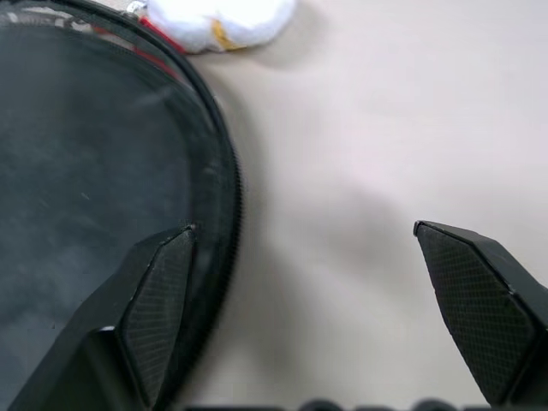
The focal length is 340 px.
**Question:** If you measured from the camera, would pixel (145, 29) or pixel (154, 269) be closer?
**Answer:** pixel (154, 269)

**Question:** How far back from the lens is pixel (23, 329) in cm? A rough figure will do.
**Answer:** 11 cm

**Question:** camera to pixel (418, 232) distance pls
In cm, please. A rough figure will do.
**Answer:** 10 cm

**Question:** I want to know how far pixel (149, 218) is from the camera. In cm, please. A rough figure will do.
**Answer:** 12 cm

